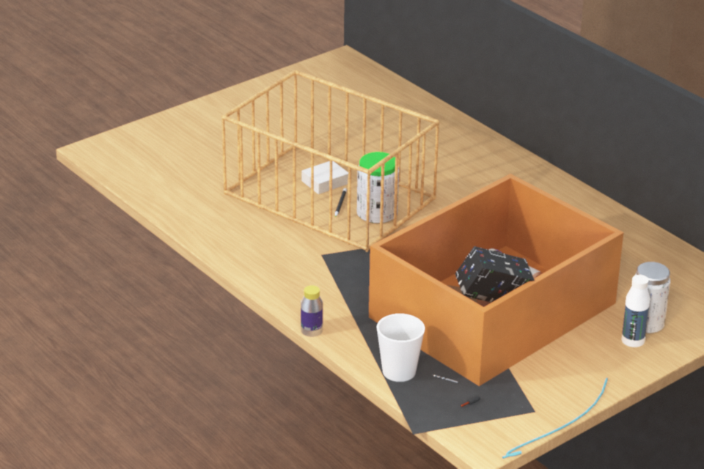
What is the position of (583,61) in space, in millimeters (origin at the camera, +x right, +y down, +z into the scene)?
(497, -372, 3928)

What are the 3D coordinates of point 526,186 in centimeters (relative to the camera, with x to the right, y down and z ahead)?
(35.4, -9.8, 372.3)

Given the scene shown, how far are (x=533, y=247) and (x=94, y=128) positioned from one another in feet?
8.185

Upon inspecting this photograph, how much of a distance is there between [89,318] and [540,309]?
190.7 cm

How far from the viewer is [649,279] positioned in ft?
11.551

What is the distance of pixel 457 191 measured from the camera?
4.025 meters

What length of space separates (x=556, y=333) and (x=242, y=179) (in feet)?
2.642

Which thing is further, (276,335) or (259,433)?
(276,335)

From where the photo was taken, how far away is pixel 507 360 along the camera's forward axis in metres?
3.473

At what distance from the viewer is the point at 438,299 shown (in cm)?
343.3

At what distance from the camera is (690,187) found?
12.466 feet

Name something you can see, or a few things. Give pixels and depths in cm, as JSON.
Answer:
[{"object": "jar", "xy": [376, 188], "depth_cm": 385.5}]

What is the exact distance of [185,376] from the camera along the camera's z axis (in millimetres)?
4835

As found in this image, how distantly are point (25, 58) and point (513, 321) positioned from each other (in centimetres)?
331.9

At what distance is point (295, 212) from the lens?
3.897 m

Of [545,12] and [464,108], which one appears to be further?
[545,12]

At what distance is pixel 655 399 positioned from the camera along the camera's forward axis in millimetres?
4123

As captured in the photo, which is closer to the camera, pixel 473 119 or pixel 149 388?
pixel 473 119
